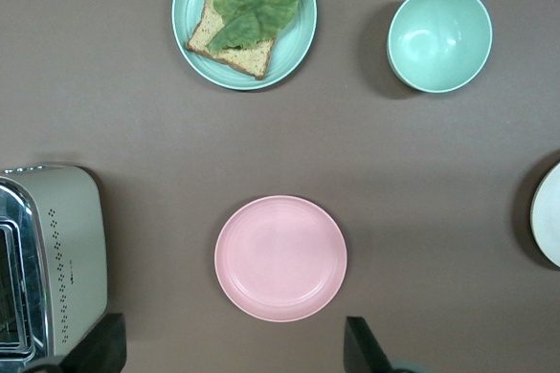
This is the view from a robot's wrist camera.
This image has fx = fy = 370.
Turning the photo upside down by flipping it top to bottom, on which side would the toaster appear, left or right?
left
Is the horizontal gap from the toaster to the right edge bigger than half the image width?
yes
